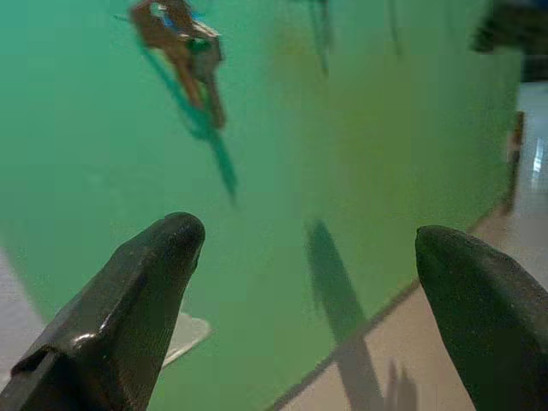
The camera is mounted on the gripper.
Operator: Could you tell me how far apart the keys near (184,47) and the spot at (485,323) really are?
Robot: Around 14.6 cm.
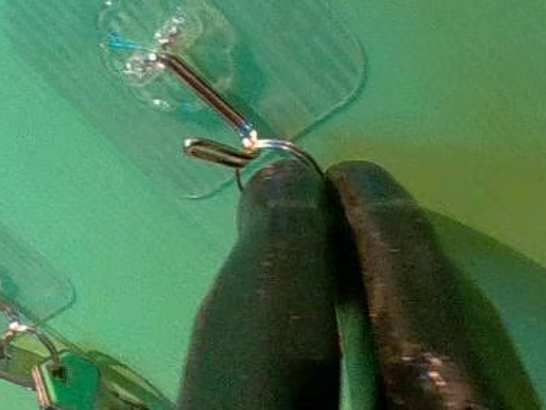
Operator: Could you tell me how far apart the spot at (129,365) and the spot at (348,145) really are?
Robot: Around 10.8 cm.
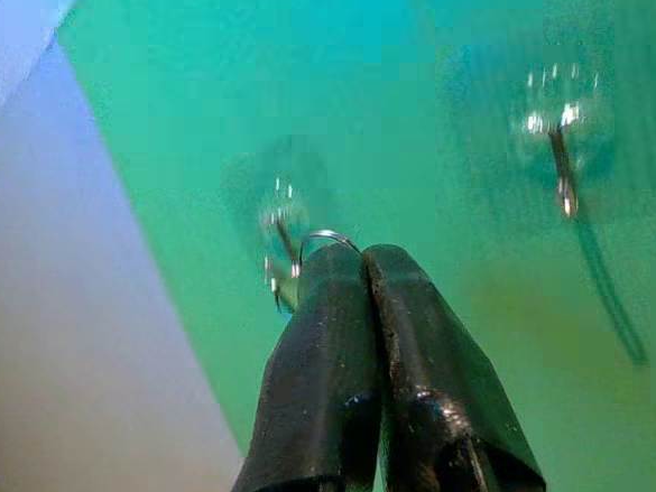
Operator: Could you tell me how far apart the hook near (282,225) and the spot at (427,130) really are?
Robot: Around 7.1 cm.
